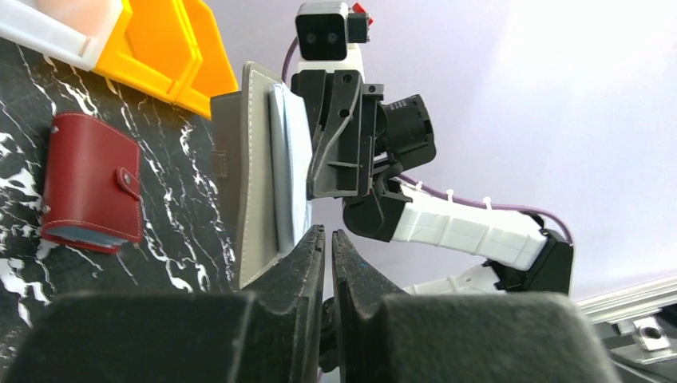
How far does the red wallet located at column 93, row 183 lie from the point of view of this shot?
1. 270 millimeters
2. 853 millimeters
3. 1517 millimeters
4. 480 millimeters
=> 1.
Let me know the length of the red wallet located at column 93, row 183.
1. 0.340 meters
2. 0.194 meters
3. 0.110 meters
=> 3.
